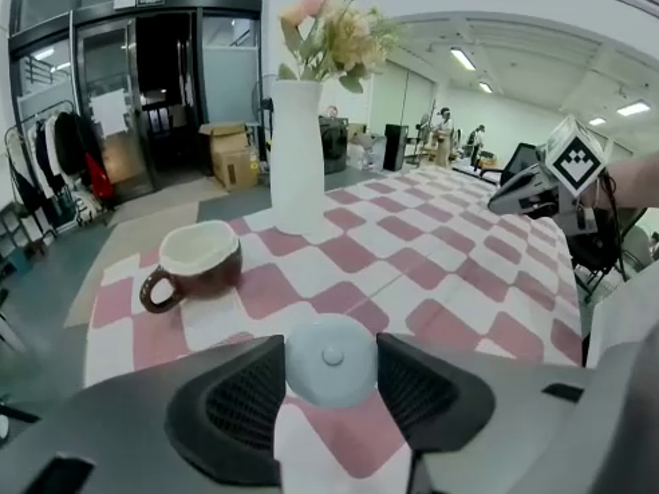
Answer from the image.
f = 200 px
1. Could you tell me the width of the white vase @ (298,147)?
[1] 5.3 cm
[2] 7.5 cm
[2] 7.5 cm
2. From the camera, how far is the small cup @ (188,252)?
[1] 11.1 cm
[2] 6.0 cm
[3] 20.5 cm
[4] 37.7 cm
[3] 20.5 cm
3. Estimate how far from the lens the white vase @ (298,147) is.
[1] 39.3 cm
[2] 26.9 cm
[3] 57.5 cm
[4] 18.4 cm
[2] 26.9 cm
